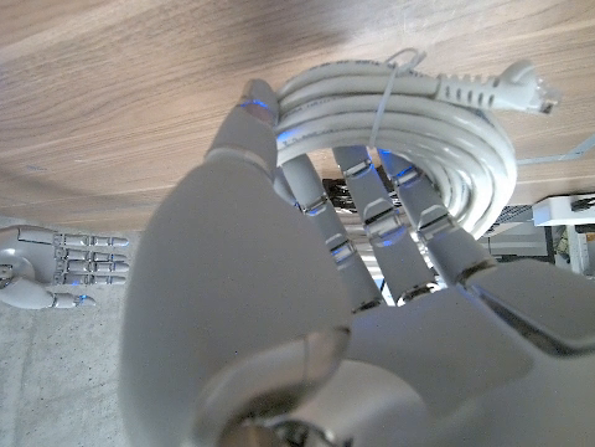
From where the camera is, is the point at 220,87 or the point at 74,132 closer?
the point at 220,87

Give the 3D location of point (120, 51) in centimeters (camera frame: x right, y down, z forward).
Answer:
(-13.4, -11.9, 21.5)

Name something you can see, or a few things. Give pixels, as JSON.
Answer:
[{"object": "coil", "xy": [422, 118]}]

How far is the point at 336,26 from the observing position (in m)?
0.19

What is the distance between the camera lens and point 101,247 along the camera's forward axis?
20.43 inches

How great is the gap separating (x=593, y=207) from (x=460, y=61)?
1.751 ft

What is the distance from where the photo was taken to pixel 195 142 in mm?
349

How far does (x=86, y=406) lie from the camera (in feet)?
3.03

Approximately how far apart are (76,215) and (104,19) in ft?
2.40

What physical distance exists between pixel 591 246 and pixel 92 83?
110.66 inches

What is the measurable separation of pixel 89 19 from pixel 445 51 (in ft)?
0.82

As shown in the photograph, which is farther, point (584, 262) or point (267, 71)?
point (584, 262)

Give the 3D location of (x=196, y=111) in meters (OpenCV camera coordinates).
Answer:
(-0.103, -0.104, 0.285)

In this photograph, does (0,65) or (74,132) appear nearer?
(0,65)

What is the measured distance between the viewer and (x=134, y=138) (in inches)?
13.44

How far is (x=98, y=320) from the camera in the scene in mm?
986

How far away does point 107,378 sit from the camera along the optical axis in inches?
39.46

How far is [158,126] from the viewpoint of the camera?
0.31 metres
